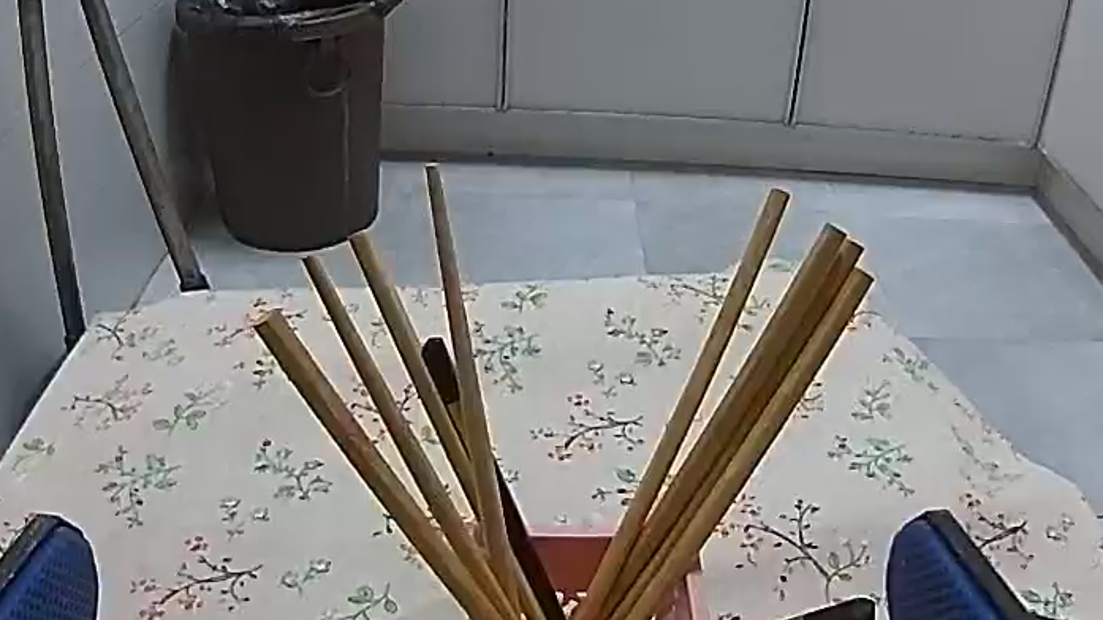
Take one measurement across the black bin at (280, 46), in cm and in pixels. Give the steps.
True size ~ 22.1 cm
Edges: (197, 122), (380, 94)
Size in the image = sqrt((380 - 197)**2 + (122 - 94)**2) = 185 px
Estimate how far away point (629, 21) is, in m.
1.267
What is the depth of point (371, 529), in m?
0.443
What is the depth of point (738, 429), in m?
0.306
